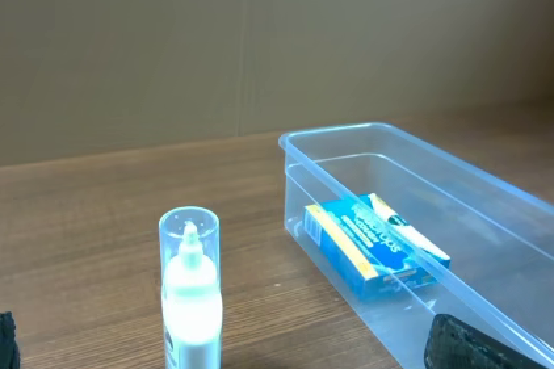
<question>Distance the end effector must still advance to draw even with the container @ (x=542, y=280) in cm?</question>
<answer>18.0 cm.</answer>
<question>In the photo, does the container @ (x=542, y=280) appear to the left of the hand?</question>
<answer>No.</answer>
